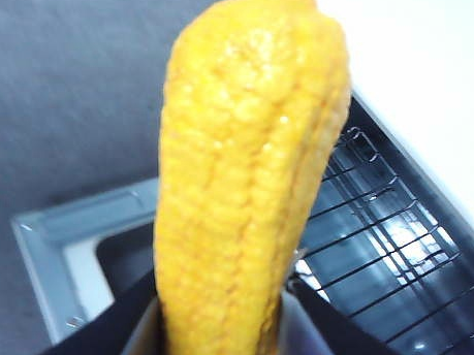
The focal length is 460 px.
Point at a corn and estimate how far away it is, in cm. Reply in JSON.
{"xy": [245, 181], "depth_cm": 8.9}
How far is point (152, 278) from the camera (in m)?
0.12
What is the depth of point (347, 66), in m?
0.09
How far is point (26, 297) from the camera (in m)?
0.34
